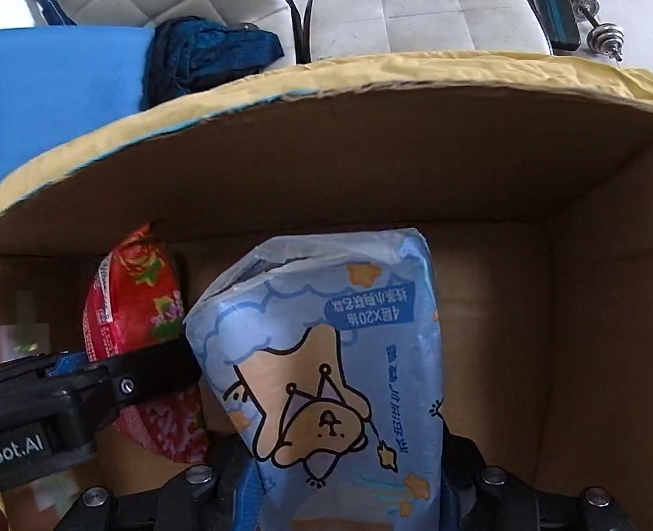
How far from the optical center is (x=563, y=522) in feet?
0.17

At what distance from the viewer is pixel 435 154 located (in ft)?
0.31

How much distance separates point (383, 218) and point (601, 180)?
0.09m

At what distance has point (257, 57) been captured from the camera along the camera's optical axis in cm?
57.0

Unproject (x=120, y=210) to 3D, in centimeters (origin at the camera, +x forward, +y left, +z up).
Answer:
(13.9, 9.0, 2.6)

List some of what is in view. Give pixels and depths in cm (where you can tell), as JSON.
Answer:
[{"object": "box", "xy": [612, 296], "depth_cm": 8.7}, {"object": "red pack", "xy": [137, 308], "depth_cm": 13.9}, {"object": "bear drawing", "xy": [325, 372], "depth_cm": 8.1}, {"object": "blue mat", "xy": [43, 91]}]

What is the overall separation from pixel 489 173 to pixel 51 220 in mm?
186

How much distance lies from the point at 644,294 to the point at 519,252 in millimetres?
83

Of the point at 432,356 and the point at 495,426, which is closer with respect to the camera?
the point at 432,356

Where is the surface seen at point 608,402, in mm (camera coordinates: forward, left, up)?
(83, -90, -40)

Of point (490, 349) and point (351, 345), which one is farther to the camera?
point (490, 349)

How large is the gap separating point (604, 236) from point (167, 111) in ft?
0.45

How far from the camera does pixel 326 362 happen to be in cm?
8.0

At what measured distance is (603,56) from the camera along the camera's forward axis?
0.74 metres

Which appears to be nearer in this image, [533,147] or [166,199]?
[533,147]

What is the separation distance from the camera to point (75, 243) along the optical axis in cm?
18.7

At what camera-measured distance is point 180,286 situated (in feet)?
0.67

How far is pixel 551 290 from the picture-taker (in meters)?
0.14
